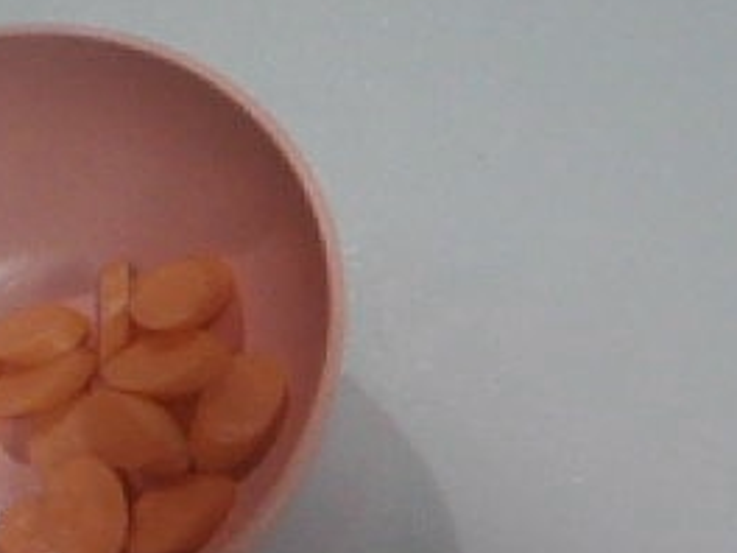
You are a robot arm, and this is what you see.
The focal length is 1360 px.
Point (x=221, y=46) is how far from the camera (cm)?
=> Close to 35.3 cm.
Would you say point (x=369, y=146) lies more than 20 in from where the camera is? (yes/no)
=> No.
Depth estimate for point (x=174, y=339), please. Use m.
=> Its depth is about 0.293 m.
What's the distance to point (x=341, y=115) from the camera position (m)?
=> About 0.339 m.
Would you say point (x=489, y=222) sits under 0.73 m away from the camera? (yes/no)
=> Yes.
